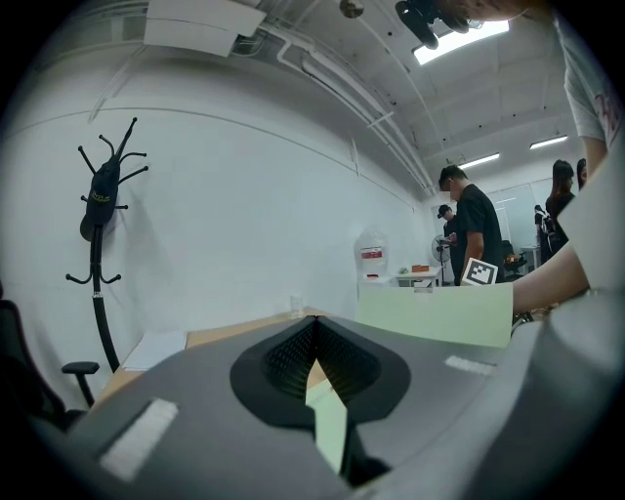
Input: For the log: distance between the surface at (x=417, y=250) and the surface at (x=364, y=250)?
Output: 7.6ft
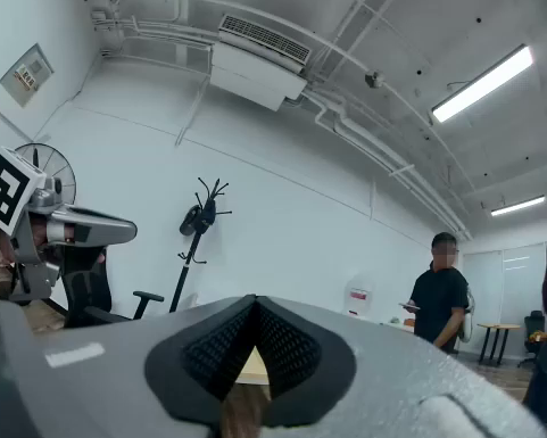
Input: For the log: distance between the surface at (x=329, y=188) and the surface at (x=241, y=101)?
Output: 4.9ft
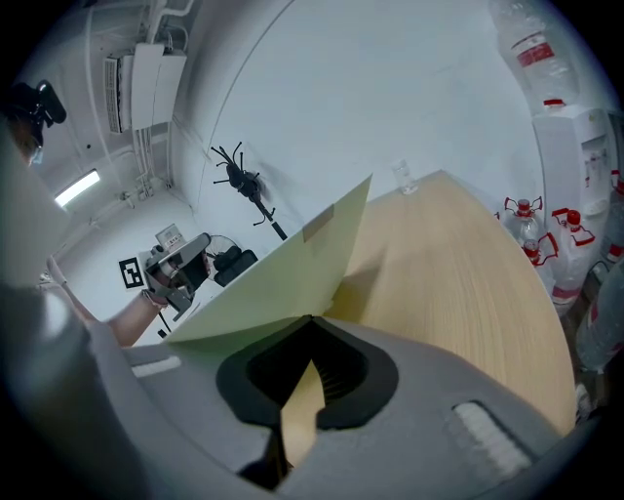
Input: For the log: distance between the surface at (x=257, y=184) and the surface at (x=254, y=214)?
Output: 1.2ft
